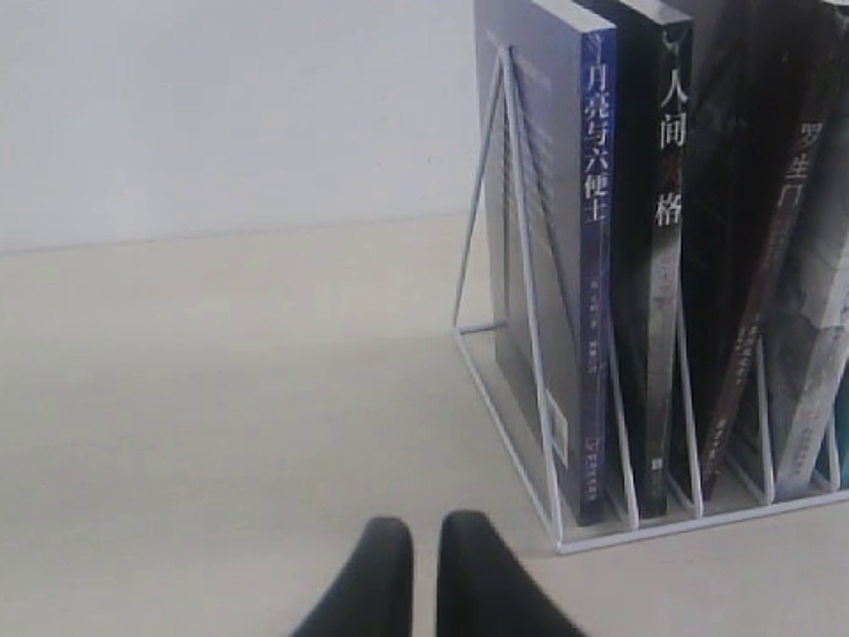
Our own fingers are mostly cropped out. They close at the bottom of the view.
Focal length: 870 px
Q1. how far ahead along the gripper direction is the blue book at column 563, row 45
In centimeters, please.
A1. 23.4 centimeters

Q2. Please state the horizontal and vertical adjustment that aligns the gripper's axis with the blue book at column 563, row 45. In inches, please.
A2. Right: 1.9 inches, up: 3.0 inches

